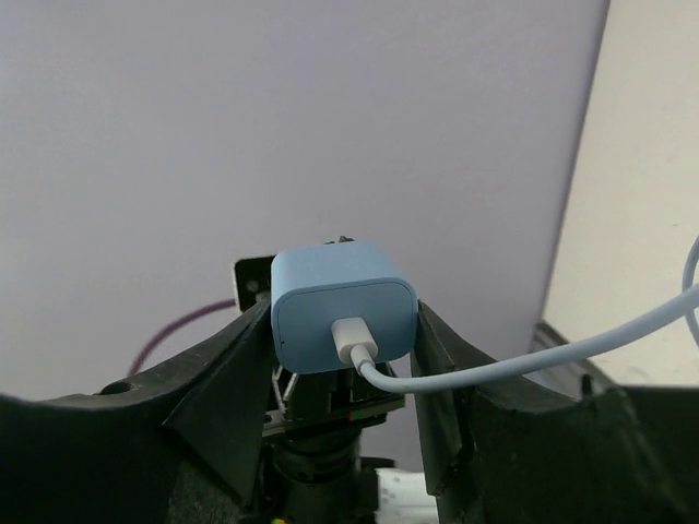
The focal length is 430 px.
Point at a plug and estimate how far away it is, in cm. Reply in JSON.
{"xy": [333, 293], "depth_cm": 12.2}
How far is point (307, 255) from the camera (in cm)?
14.5
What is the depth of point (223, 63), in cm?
55.7
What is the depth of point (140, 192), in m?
0.592
